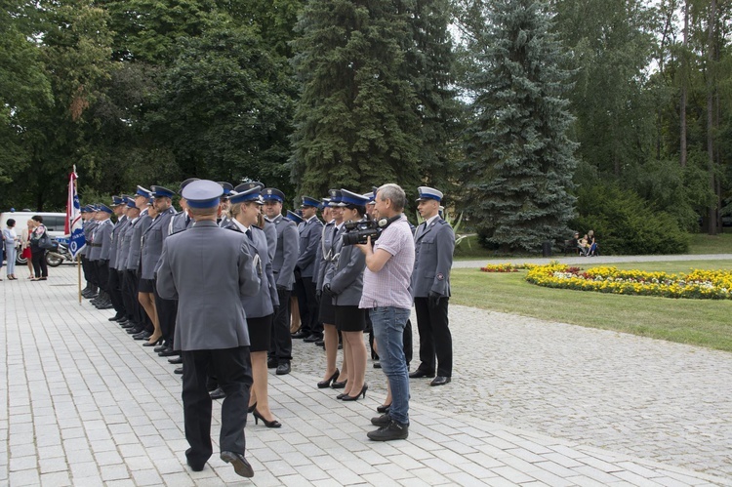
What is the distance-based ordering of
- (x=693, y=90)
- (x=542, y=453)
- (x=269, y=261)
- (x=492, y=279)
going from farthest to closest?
(x=693, y=90), (x=492, y=279), (x=269, y=261), (x=542, y=453)

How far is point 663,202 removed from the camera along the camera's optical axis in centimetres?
4191

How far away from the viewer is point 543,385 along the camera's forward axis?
25.2ft

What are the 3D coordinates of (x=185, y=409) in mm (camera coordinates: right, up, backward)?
(-1255, -1156, -4930)

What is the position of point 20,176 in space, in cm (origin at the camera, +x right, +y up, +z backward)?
(-1910, 372, -3906)

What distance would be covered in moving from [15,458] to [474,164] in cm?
3208

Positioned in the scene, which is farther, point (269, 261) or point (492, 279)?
point (492, 279)

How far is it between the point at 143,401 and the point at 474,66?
34.9 meters

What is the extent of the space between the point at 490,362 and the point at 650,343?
2.86m

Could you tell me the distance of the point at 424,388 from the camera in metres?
7.58

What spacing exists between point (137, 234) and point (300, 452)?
21.2 ft

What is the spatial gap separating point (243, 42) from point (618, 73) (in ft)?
68.8

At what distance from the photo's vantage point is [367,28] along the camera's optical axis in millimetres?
34625

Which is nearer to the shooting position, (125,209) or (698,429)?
(698,429)

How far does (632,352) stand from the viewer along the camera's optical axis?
374 inches

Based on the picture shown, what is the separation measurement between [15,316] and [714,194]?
42.6 metres

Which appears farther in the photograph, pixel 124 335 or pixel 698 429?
pixel 124 335

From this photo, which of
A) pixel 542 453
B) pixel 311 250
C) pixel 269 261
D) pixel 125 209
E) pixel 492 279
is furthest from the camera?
pixel 492 279

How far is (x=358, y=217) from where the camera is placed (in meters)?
6.71

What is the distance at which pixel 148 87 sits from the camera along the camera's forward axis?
37.8 metres

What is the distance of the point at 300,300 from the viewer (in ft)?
37.5

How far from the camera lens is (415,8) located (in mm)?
37312

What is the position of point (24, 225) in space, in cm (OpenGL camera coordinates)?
(-1423, 73, -2952)
